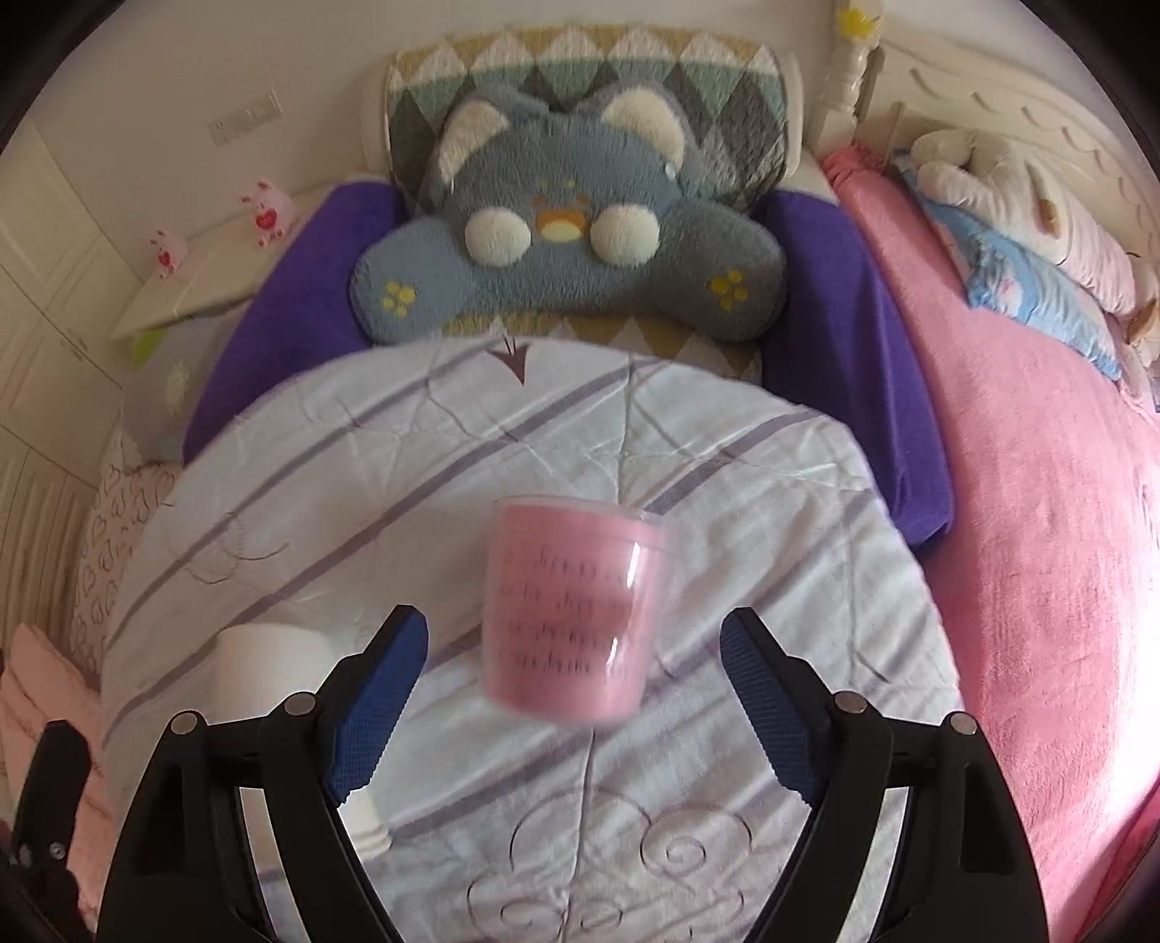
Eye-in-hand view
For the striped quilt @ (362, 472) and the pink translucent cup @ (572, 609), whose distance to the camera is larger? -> the striped quilt
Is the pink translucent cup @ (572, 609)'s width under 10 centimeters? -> yes
